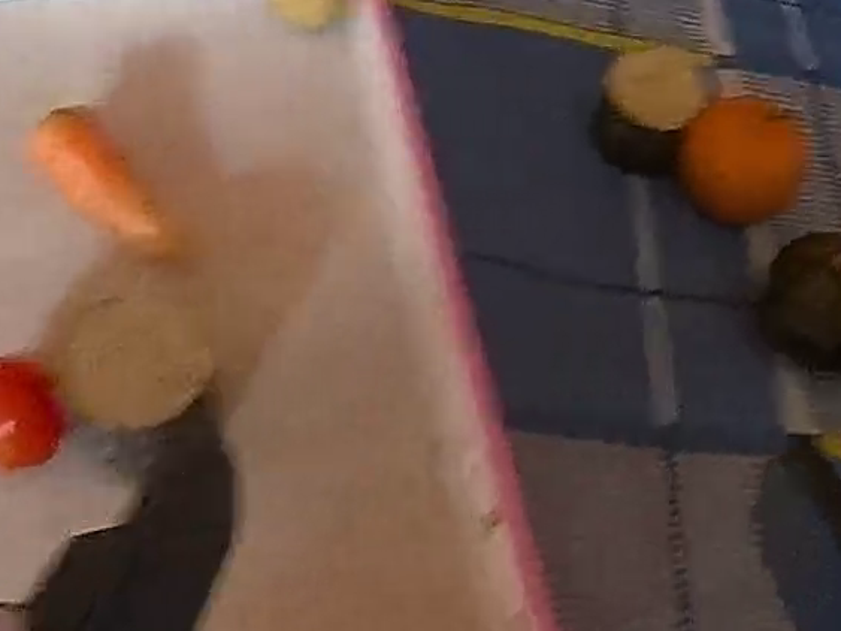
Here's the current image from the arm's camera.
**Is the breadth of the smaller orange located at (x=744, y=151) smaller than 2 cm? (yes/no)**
No

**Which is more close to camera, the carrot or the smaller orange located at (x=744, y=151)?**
The carrot

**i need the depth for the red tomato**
17 cm

